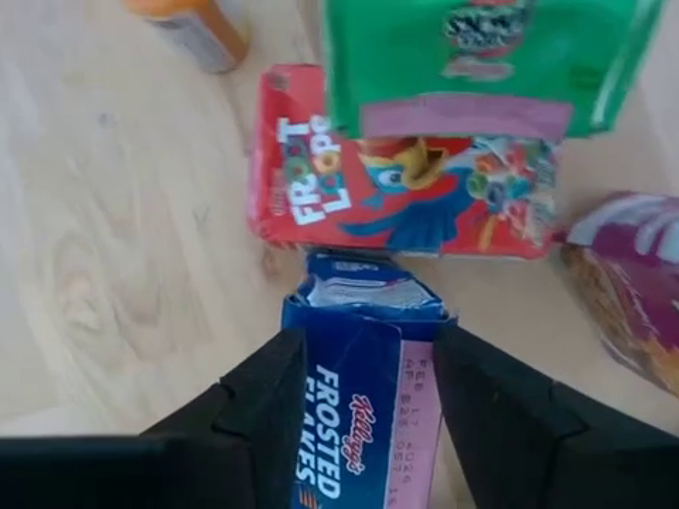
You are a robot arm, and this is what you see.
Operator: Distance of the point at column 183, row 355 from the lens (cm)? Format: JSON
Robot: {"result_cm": 23.6}
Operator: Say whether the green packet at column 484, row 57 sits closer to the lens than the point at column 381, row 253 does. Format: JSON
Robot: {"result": true}
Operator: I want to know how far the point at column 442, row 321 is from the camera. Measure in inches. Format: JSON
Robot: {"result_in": 4.2}
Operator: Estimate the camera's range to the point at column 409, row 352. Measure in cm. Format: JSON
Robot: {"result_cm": 10.4}
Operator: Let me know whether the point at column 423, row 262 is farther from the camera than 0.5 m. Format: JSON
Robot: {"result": false}
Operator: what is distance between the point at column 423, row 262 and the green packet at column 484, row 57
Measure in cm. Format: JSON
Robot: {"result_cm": 13.0}
